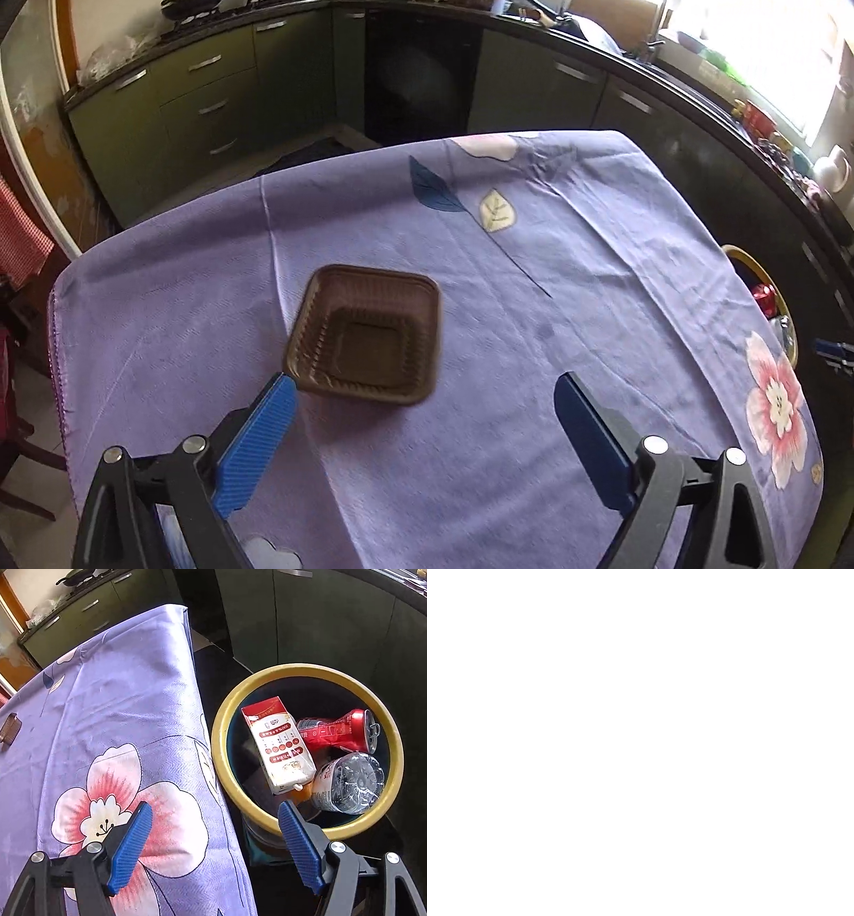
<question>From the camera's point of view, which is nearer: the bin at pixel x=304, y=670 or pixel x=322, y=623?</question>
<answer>Pretty sure it's the bin at pixel x=304, y=670.</answer>
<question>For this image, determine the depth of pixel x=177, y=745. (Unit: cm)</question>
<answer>Roughly 18.2 centimetres.</answer>
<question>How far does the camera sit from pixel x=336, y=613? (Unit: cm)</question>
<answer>40.7 centimetres from the camera.</answer>
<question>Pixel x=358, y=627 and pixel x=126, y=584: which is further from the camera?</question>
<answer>Pixel x=126, y=584 is the farther one.</answer>
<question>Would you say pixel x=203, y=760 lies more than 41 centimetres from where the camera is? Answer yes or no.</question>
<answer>no</answer>
